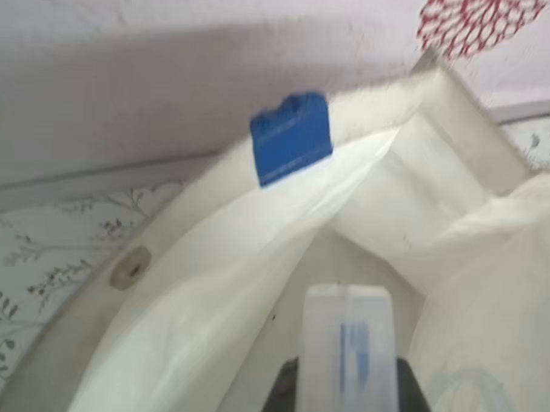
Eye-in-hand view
What's nearer the camera in this picture, point x=377, y=118 or point x=317, y=397? -> point x=317, y=397
What's nearer the camera in this picture, point x=329, y=371 or point x=239, y=198? -> point x=329, y=371
What's nearer the camera in this picture, point x=289, y=197 or point x=100, y=47? -> point x=289, y=197
Please report the distance between the lens and point x=258, y=212. -> 18.8 centimeters
